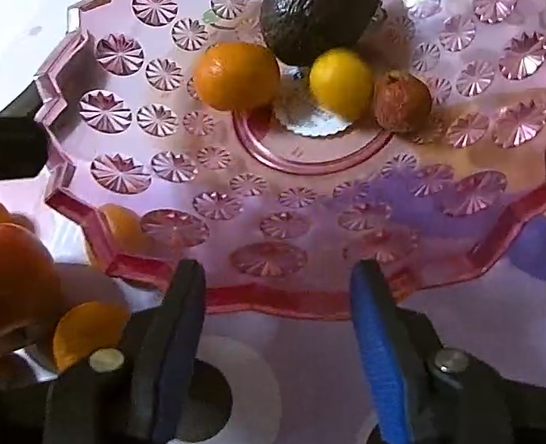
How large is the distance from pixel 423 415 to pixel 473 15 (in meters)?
0.22

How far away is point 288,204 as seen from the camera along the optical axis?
21.7cm

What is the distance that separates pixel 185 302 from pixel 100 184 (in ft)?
0.37

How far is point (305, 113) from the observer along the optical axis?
249 mm

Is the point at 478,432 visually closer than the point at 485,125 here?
Yes

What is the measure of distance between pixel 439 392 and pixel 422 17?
0.23 meters

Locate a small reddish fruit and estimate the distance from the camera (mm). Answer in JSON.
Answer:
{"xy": [403, 99], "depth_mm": 212}

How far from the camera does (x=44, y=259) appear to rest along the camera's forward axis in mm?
204

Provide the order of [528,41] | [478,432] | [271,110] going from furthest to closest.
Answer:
[271,110] > [528,41] > [478,432]

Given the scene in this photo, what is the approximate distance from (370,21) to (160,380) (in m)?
0.22

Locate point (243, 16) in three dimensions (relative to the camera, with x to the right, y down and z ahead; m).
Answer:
(-0.019, -0.131, 0.274)

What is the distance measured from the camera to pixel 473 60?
0.713 feet

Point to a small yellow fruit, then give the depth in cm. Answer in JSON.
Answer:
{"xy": [340, 84], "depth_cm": 22.2}

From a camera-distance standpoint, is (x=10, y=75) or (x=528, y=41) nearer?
(x=528, y=41)

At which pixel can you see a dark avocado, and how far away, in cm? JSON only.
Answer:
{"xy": [320, 9], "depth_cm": 22.3}

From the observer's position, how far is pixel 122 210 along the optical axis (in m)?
0.18

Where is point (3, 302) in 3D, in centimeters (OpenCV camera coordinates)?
(-12.0, 4.0, 18.2)

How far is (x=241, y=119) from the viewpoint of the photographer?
0.26 m

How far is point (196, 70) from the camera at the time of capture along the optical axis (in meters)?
0.23

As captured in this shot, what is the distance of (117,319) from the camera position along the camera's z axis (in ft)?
0.63

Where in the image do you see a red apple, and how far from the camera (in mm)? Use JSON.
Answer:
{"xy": [0, 284], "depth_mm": 182}

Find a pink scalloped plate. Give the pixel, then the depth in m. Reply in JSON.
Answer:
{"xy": [155, 161], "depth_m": 0.222}
